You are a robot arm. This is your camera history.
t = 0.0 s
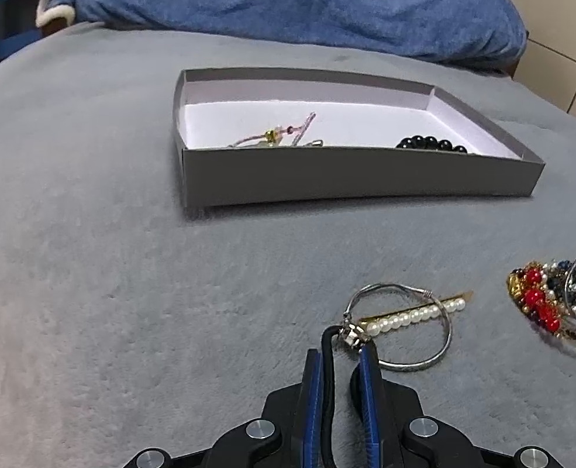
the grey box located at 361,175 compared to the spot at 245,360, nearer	spot at 245,360
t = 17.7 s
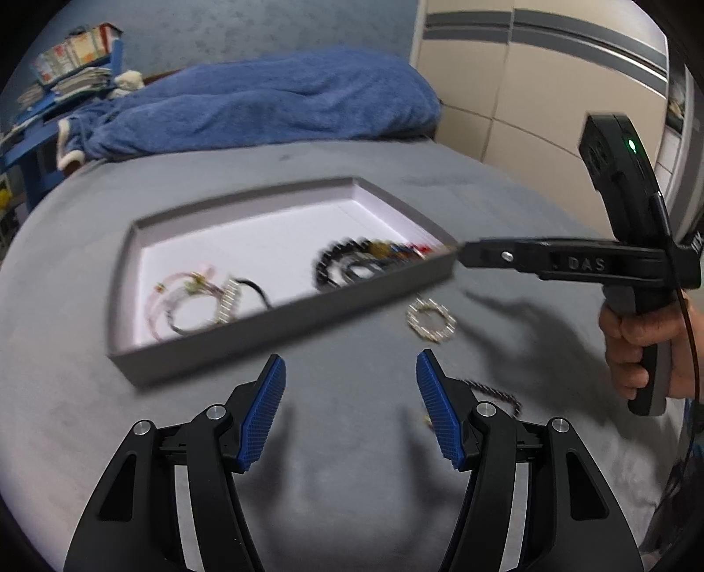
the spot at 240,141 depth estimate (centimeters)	68.3
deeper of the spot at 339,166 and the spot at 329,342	spot at 339,166
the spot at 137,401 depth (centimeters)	11.9
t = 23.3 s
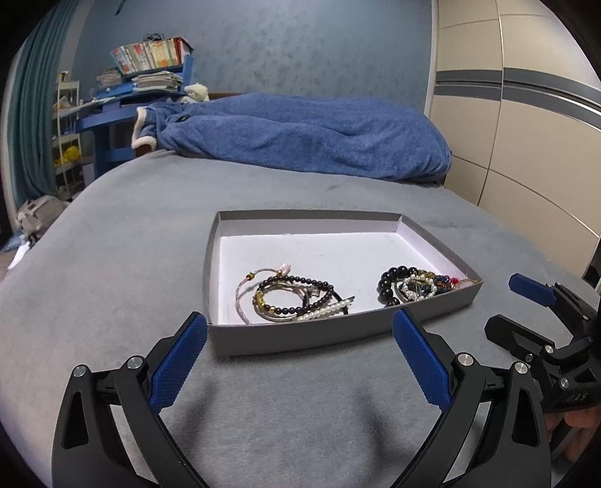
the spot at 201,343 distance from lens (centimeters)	10.0
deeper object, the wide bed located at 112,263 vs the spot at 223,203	spot at 223,203
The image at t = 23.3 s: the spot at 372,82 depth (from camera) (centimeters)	138.7
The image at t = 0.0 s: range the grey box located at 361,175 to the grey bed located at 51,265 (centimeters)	17.9
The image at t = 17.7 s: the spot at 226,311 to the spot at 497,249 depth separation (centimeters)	3.4
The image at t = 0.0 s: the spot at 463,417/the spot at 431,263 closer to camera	spot at 463,417
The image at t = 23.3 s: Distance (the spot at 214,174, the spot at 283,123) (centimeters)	41.5
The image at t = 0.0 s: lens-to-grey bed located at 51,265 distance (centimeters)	15.5
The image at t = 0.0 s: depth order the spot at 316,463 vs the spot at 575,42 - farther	spot at 575,42
